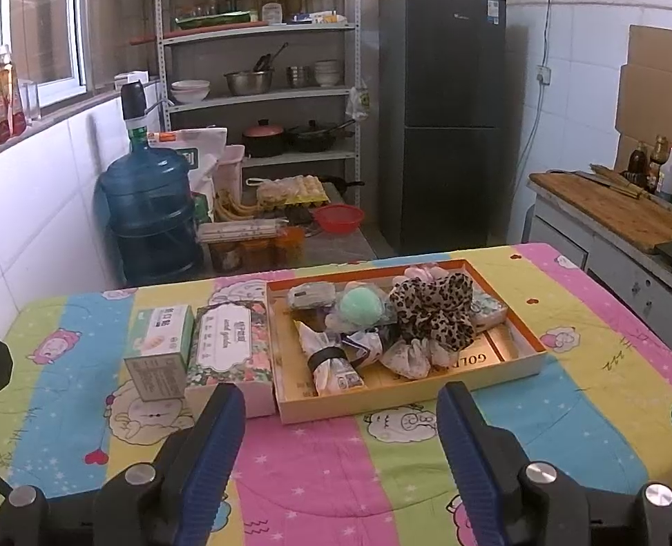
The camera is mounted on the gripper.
At what distance from the camera does the spot at (34, 155) appear? Answer in a sentence.
=> It's about 68.8 cm away.
Say the depth of the spot at (308, 5). Tell me briefly.
=> Approximately 202.4 cm.
depth of the spot at (161, 256)
Tell me briefly.
=> Around 118.4 cm.
Estimate how far the spot at (261, 88) lies from the spot at (54, 462) in the physical scene. Tell me briefly.
=> Straight line: 208.8 cm.
Compared with the spot at (321, 510), is the spot at (261, 88) farther from the camera?
=> Yes
Could you check which is nearer to the camera, the spot at (327, 211) or the spot at (54, 462)? Tell me briefly.
=> The spot at (54, 462).
Report the point-to-point distance between the spot at (308, 5) and the spot at (321, 510). Tell me briefly.
=> Looks like 240.9 cm.
